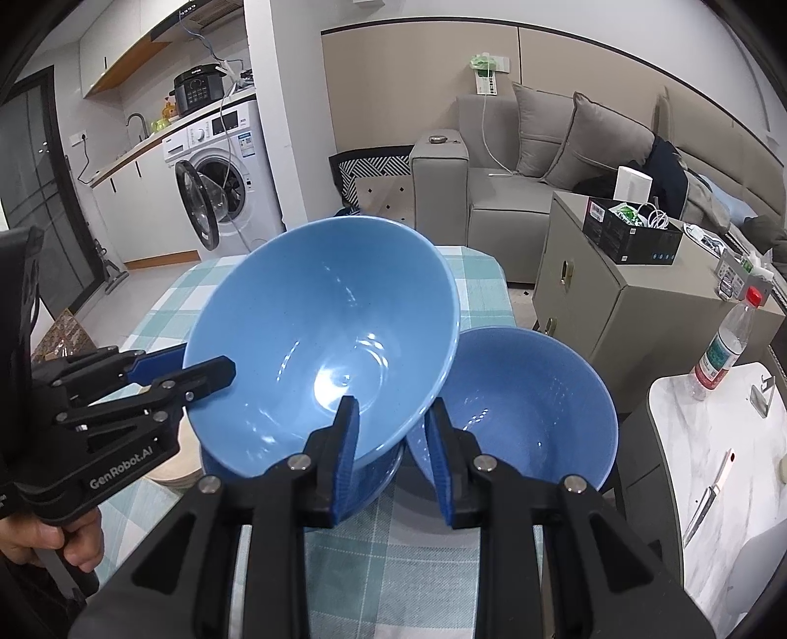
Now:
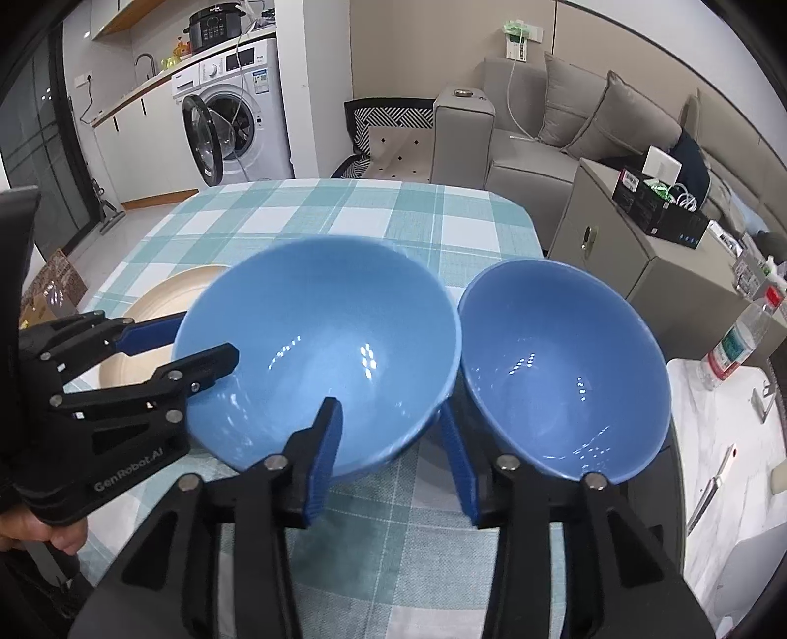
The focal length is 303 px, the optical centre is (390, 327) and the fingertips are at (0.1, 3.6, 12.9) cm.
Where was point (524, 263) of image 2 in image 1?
[488, 331]
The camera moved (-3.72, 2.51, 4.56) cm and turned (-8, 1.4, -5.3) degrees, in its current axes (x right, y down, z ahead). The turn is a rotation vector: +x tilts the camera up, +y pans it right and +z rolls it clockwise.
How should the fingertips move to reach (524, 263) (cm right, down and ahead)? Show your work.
Same point in image 1: (488, 331)
Lens distortion: too large to triangulate
Depth ≈ 20.9 cm
Right of the camera ≈ 10.1 cm
Down from the camera ≈ -4.8 cm
From the fingertips = (right, down, depth) − fingertips = (10.1, -4.8, 20.9) − (0.1, 3.6, 12.9) = (10.0, -8.4, 8.0) cm
Between the fingers? no
